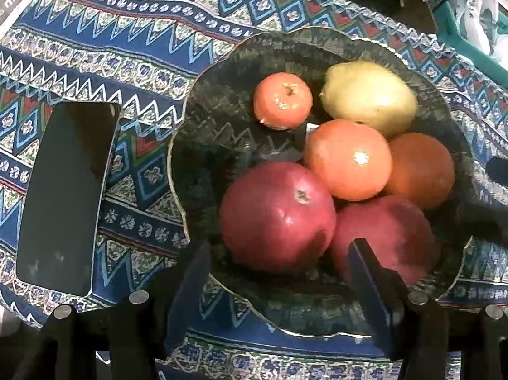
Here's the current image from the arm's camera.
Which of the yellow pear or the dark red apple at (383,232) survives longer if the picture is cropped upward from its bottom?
The yellow pear.
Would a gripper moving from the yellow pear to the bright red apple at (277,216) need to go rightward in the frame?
No.
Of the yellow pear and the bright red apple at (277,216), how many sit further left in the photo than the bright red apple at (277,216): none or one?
None.
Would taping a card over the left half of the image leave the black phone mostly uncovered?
No.
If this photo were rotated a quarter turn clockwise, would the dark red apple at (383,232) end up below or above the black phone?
Below.
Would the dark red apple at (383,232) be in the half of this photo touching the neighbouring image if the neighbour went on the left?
No.
